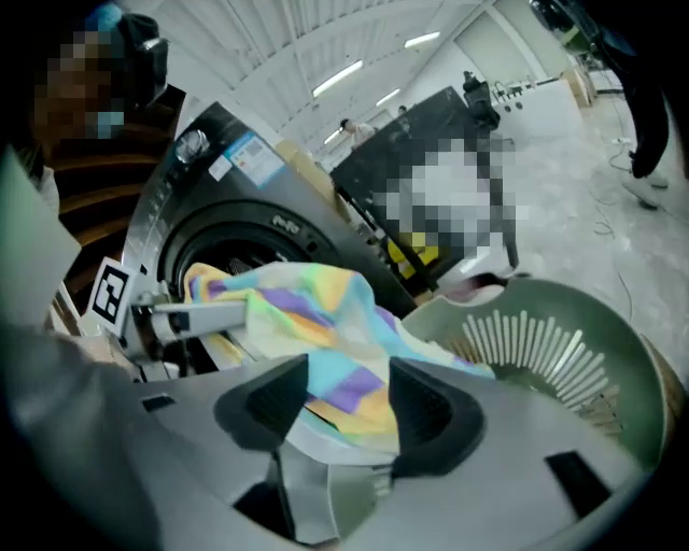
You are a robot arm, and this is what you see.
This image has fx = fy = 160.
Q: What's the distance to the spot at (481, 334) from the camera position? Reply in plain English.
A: 21.9 centimeters, roughly.
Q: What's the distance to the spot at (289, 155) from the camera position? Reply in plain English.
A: 66.1 centimeters, roughly.
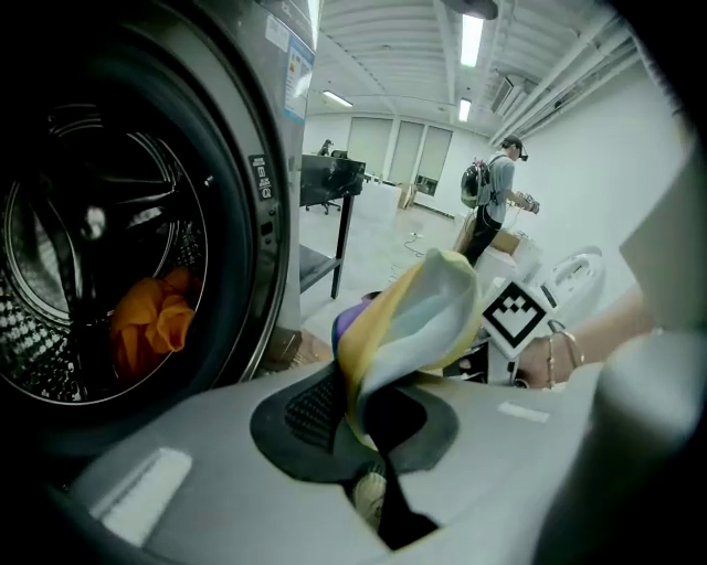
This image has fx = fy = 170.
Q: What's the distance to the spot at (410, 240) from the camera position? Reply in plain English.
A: 232.1 centimeters, roughly.
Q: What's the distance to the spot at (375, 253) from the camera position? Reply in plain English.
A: 182.8 centimeters, roughly.
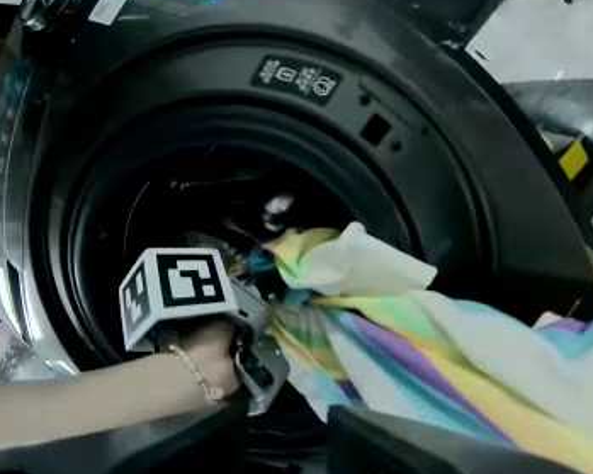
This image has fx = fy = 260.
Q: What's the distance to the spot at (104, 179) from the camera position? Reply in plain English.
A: 19.6 centimeters, roughly.
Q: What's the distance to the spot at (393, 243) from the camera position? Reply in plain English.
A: 20.1 centimeters, roughly.
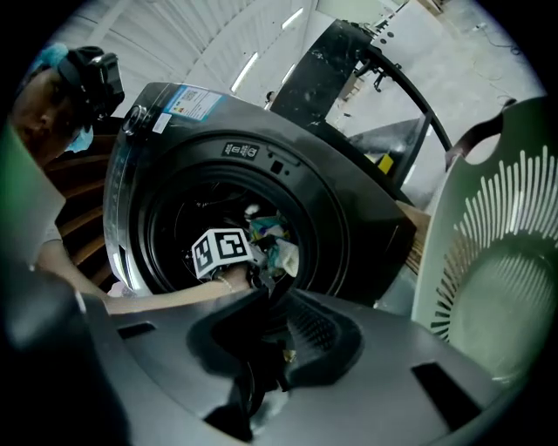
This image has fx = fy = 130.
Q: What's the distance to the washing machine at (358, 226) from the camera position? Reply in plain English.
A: 24.7 centimeters, roughly.
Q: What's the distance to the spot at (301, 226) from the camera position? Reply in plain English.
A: 24.3 centimeters, roughly.
